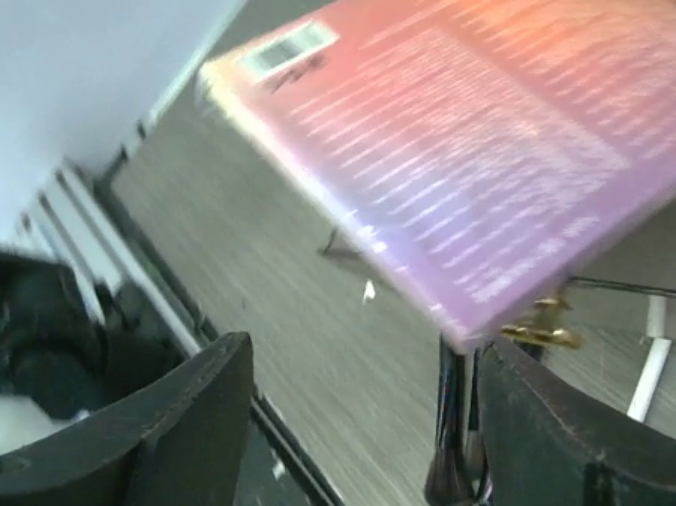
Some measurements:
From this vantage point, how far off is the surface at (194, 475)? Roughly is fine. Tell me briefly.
The scene depth at the surface at (194, 475) is 102 mm.
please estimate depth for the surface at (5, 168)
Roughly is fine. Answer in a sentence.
In this image, the depth of the surface at (5, 168) is roughly 664 mm.
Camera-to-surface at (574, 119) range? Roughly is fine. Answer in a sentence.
The range from the camera to the surface at (574, 119) is 215 mm.
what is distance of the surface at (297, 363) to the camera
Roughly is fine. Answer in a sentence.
In camera coordinates, the surface at (297, 363) has a depth of 424 mm.
